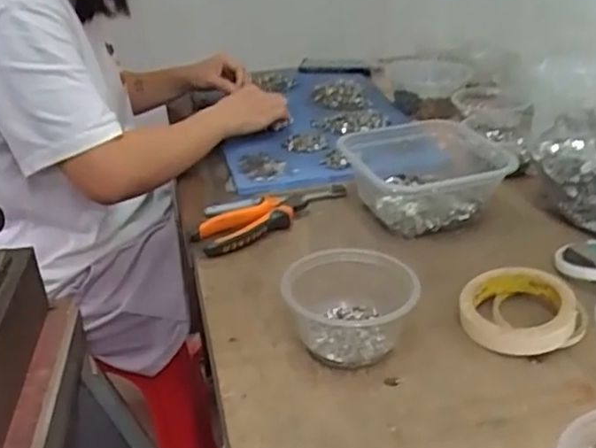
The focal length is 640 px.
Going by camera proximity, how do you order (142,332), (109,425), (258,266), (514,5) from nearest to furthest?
(258,266) < (109,425) < (142,332) < (514,5)

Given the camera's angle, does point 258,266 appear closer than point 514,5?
Yes

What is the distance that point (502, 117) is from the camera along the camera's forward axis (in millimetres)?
928

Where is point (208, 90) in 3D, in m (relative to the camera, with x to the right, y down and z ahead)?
(-0.151, -0.225, 1.074)

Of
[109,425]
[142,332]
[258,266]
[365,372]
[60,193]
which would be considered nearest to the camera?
[365,372]

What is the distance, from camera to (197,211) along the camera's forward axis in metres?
0.876

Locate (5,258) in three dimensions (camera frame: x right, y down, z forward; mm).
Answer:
(-286, 33, 627)

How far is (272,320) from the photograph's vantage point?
0.586 meters

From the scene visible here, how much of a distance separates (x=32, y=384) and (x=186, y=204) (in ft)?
1.129

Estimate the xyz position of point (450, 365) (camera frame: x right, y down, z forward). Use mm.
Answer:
(129, 120, 540)

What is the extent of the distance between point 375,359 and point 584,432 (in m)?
0.183

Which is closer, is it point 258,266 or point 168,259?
point 258,266

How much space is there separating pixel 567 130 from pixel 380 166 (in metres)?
0.245

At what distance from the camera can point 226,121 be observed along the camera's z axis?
2.949 feet

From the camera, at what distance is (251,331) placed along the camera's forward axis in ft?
1.915

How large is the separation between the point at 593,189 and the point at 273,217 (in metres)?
0.352

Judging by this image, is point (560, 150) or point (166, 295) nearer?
point (560, 150)

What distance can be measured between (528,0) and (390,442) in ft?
2.928

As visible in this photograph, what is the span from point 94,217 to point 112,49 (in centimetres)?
26.9

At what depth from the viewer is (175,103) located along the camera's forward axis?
110.9 cm

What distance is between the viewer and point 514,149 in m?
0.853

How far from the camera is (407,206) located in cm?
73.0

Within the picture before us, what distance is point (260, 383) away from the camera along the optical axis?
0.528 m
